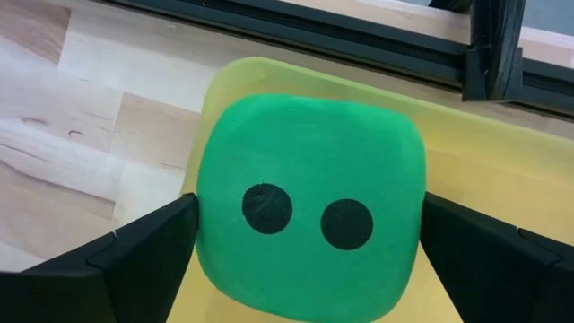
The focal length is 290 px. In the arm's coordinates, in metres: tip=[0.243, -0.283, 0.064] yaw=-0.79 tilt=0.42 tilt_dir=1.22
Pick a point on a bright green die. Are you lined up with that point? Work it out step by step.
Bright green die: pixel (308, 220)
Going straight down, the gripper lands at: (314, 210)
Error right in the picture ≈ -0.001 m
Error up in the picture ≈ -0.001 m
Picture right, in the arm's axes = (cos(yaw), sin(yaw)) = (cos(-0.79), sin(-0.79)) = (0.704, -0.710)
Picture up, in the arm's axes = (-sin(yaw), cos(yaw)) = (0.710, 0.704)
Move = error right × picture right + error up × picture up = -0.001 × (0.704, -0.710) + (-0.001) × (0.710, 0.704) = (-0.001, 0.000) m
Target = tip + move = (0.243, -0.283) + (-0.001, 0.000) = (0.242, -0.283) m
Length of the move = √((-0.001)² + 0.000²) = 0.001 m
Lined up (within 0.02 m)? 0.001 < 0.02, so yes
